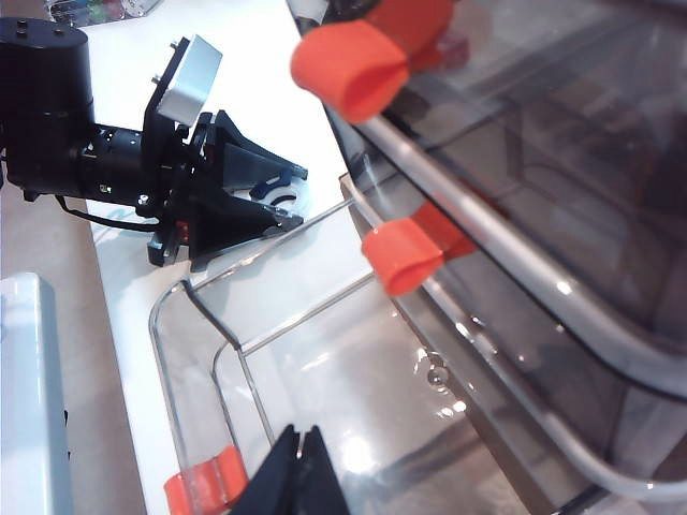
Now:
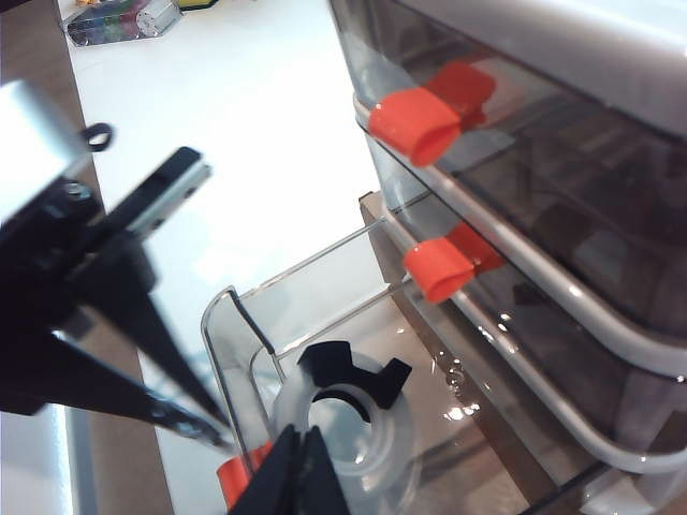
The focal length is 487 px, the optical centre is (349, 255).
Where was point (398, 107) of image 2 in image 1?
[325, 43]
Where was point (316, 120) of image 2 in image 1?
[303, 98]
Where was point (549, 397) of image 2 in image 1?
[535, 407]
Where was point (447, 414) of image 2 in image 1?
[434, 412]
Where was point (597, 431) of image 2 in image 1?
[592, 451]
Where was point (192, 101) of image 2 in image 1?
hidden
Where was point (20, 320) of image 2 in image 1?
out of view
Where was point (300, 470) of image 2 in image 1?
on the gripper
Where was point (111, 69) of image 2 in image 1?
[95, 51]
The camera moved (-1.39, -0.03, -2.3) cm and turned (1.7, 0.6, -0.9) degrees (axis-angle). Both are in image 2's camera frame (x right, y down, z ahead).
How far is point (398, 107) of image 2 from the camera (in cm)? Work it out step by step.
In image 1: (325, 43)
Lens distortion: small
Corrected for the turn = (325, 43) rotated by (-1.7, -0.6, 0.9) degrees = (323, 59)
Disparity in x = 323 - 398 = -75 px
Pixels from centre = 323 - 349 = -26 px
Depth = (focal length * move right - pixels from centre * move ahead) / disparity = (487 * (-1.39) - (-26) * (-2.3)) / (-75) = (-676.93 - 59.8) / (-75) = -736.73 / (-75) = 9.8 cm
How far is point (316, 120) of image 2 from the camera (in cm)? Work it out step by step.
In image 1: (303, 98)
Lens distortion: small
Corrected for the turn = (303, 98) rotated by (-1.7, -0.6, 0.9) degrees = (301, 113)
Disparity in x = 301 - 316 = -15 px
Pixels from centre = 301 - 349 = -48 px
Depth = (focal length * move right - pixels from centre * move ahead) / disparity = (487 * (-1.39) - (-48) * (-2.3)) / (-15) = (-676.93 - 110.4) / (-15) = -787.33 / (-15) = 52.5 cm
